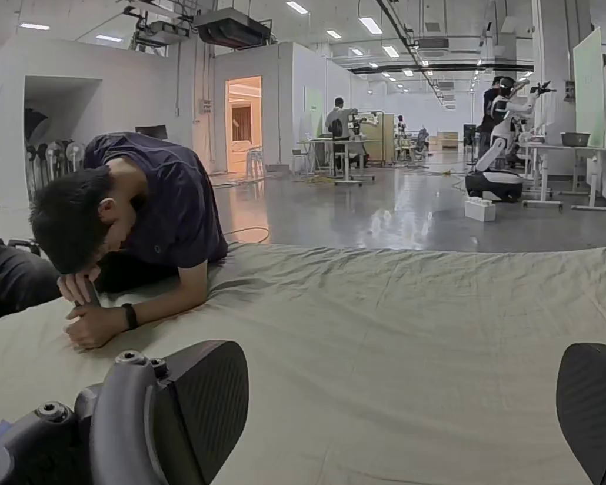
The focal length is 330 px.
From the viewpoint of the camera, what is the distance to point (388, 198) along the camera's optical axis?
4.405 m

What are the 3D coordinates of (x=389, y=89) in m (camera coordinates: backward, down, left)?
(-6.737, -3.413, -1.819)

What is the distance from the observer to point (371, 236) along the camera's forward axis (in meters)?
2.972

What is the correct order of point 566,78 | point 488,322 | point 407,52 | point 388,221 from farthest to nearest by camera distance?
point 407,52 > point 566,78 > point 388,221 > point 488,322

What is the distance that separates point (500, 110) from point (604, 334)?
3721 millimetres

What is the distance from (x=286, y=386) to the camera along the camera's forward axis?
0.502 meters

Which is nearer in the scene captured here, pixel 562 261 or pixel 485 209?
pixel 562 261

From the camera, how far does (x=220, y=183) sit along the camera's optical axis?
6.576 meters

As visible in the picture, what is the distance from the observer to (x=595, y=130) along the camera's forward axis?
2574 millimetres

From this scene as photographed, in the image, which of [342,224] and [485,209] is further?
[342,224]

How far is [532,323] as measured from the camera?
0.527 meters

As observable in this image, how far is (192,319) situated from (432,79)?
7215mm

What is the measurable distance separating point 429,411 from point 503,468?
0.439 ft

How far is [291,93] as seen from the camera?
22.220 feet

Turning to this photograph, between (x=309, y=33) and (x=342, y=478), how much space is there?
860.7 cm

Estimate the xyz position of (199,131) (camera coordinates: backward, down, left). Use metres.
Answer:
(-7.367, -2.413, 2.486)

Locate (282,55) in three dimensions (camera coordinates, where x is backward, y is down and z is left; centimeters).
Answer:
(-668.2, -402.7, 65.1)

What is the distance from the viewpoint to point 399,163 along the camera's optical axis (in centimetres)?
670.9

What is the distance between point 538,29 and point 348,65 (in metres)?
4.443

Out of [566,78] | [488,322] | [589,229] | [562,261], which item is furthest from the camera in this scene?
[566,78]

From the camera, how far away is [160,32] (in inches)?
244.23

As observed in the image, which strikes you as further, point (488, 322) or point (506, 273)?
point (506, 273)

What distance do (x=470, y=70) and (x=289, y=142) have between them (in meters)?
4.266
